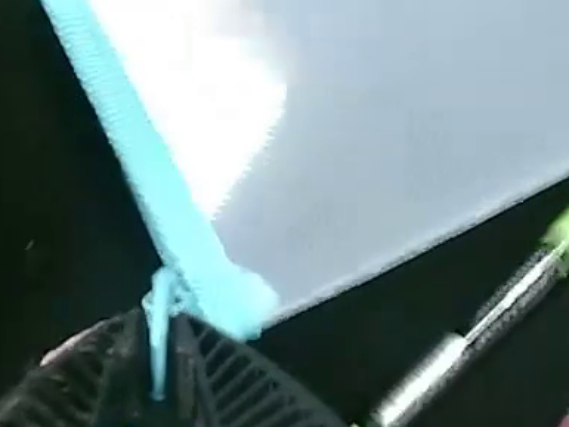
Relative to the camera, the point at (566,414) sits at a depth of 19.5 centimetres.
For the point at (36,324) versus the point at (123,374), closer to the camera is the point at (123,374).
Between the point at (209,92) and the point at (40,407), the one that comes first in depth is the point at (40,407).
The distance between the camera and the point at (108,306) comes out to 17.1 centimetres.
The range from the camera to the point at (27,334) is 16.6 centimetres.
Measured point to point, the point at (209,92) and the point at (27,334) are 8.2 centimetres apart.
